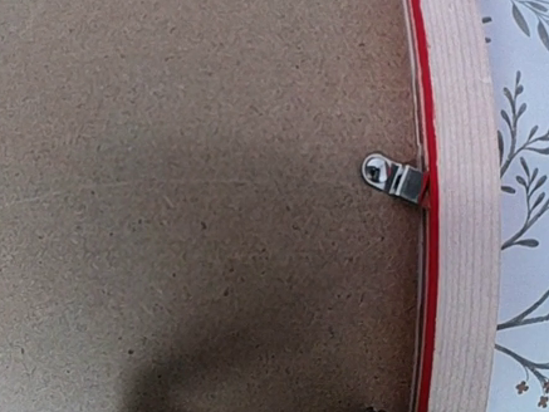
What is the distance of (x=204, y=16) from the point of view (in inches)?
4.04

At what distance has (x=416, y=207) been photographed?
0.099m

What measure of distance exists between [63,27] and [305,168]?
0.078 metres

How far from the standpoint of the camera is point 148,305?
0.323 ft

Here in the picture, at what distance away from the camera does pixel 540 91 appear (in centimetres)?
10.9

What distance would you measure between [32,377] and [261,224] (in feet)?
0.248

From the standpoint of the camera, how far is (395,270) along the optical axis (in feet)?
0.324

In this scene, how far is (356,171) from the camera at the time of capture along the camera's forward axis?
10.0cm

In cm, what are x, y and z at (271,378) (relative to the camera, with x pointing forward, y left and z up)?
(9.7, 0.0, -4.1)

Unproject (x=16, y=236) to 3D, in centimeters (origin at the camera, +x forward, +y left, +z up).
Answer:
(9.9, 6.8, -0.8)

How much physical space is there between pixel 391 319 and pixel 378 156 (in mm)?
39

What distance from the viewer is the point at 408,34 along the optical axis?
102 mm

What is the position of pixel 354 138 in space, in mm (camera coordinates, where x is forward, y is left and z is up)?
(100, -19, 16)

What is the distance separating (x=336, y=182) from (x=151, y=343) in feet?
0.194

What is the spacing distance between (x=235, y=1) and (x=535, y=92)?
0.296ft

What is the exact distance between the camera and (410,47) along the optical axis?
101 millimetres

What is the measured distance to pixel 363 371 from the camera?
0.098 m

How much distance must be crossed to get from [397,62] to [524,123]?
0.044m
